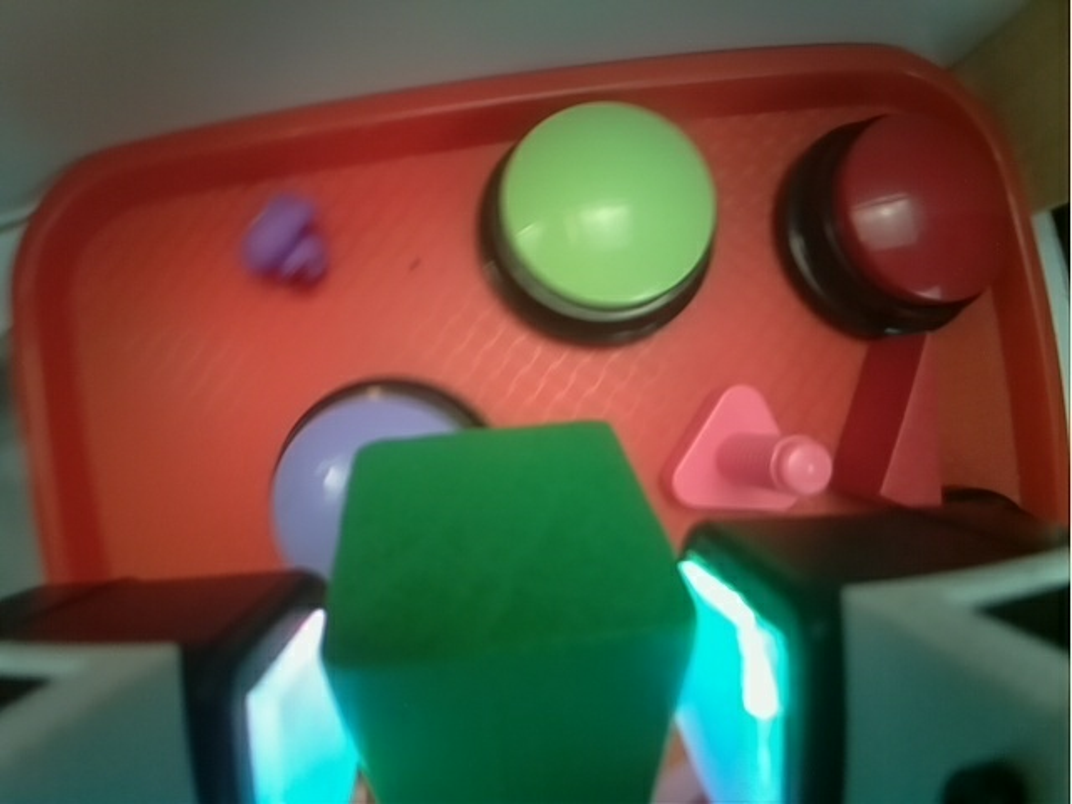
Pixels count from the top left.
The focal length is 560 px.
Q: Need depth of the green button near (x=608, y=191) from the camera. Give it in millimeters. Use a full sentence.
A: Measured from the camera, the green button near (x=608, y=191) is 181 millimeters away.
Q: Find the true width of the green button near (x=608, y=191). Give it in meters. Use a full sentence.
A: The span of the green button near (x=608, y=191) from edge to edge is 0.072 meters.
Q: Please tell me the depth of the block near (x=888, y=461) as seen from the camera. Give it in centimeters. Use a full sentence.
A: Measured from the camera, the block near (x=888, y=461) is 18.6 centimeters away.
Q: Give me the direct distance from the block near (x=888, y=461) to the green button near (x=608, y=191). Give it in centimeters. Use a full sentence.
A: The direct distance between the block near (x=888, y=461) and the green button near (x=608, y=191) works out to 13.4 centimeters.
